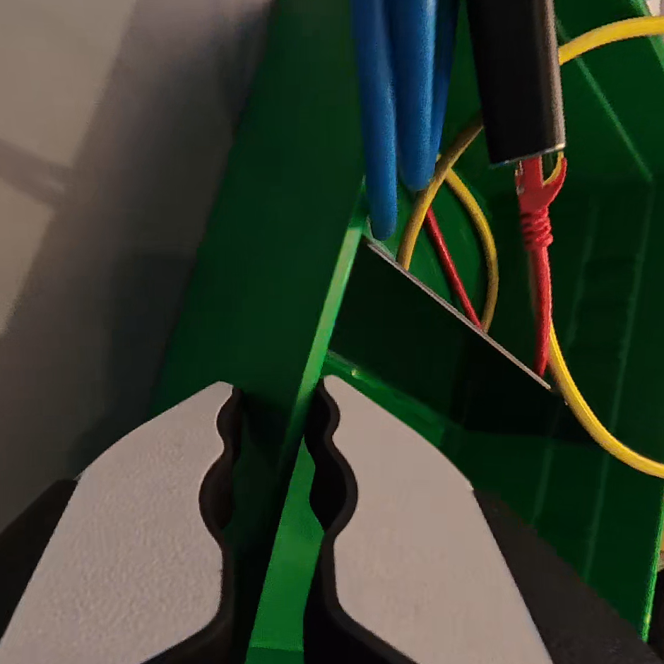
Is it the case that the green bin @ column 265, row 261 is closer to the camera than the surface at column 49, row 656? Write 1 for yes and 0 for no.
0
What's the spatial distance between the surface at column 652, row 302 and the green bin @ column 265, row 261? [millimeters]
It comes to 219 millimeters.
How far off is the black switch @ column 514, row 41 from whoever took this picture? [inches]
6.6 inches.
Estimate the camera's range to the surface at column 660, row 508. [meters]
Approximately 0.253 meters.
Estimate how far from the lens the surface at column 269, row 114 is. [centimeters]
Approximately 20.8 centimeters.
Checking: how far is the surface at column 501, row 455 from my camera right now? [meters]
Roughly 0.296 meters.
